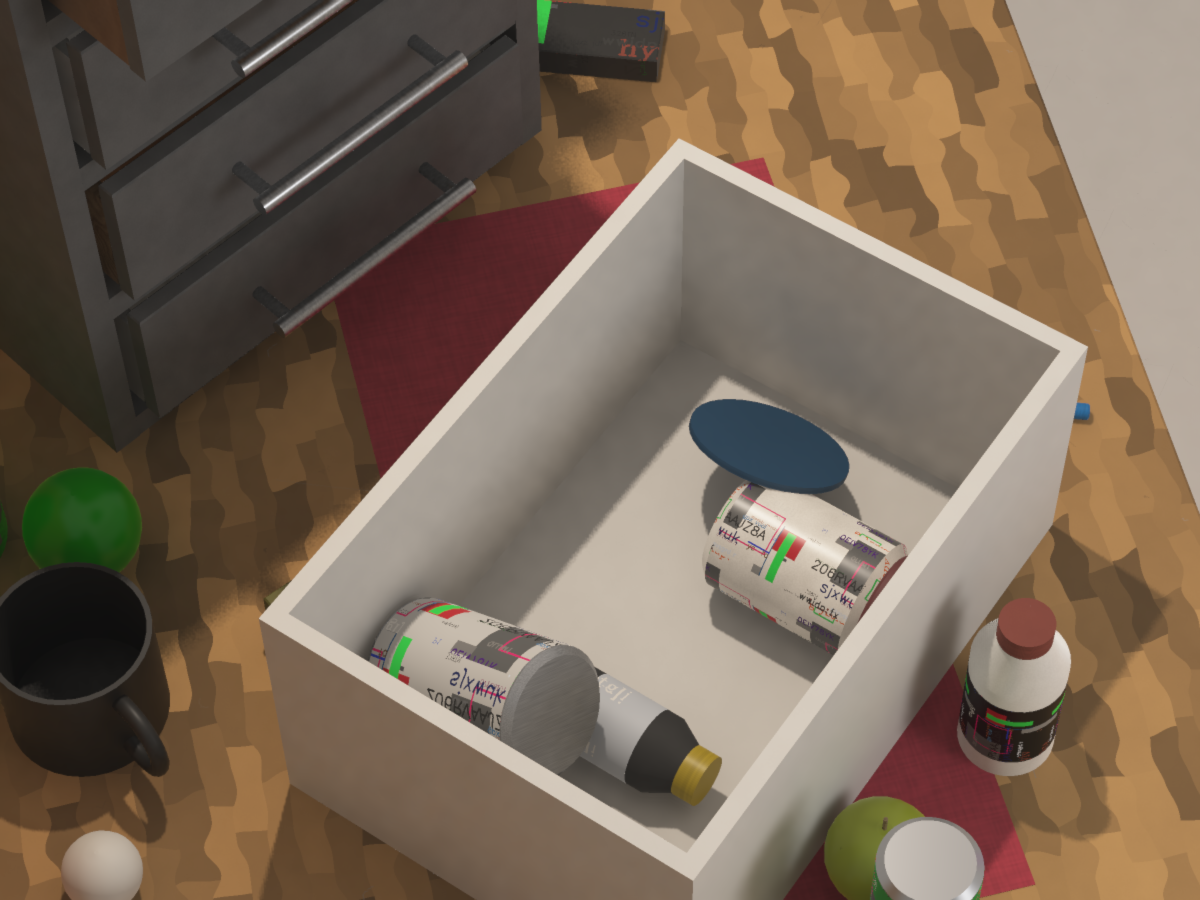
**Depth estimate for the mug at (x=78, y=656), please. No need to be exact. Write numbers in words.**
One hundred seventy-two centimetres.

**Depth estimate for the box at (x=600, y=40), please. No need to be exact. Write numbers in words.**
One hundred ninety-six centimetres.

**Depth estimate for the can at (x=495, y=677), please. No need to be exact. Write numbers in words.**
One hundred fifty-nine centimetres.

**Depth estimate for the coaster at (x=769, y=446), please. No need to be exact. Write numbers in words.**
One hundred seventy-three centimetres.

